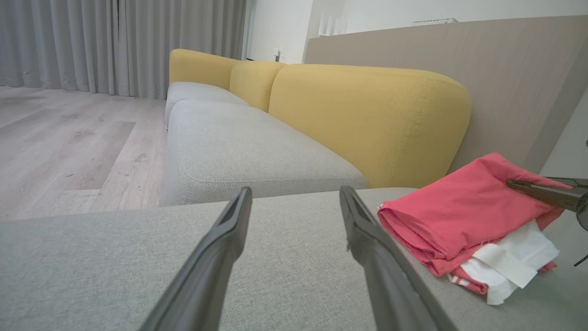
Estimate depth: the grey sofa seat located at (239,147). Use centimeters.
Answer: 61.6 centimeters
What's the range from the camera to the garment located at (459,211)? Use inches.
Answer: 11.9 inches
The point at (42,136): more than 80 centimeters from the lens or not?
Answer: yes
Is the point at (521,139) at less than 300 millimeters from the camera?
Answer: no
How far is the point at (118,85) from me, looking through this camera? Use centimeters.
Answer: 274.9 centimeters
